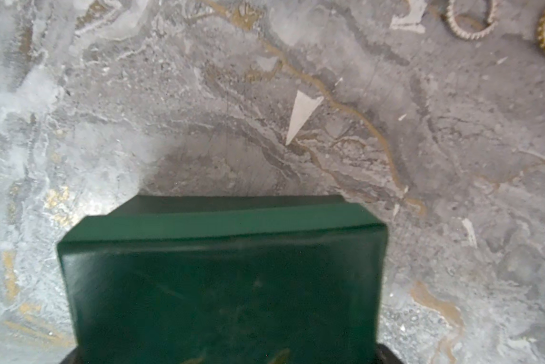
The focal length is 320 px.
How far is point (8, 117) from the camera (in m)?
0.124
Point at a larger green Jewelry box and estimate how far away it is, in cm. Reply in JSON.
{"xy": [224, 293], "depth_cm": 8.3}
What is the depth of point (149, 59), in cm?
11.8
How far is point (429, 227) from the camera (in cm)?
13.1
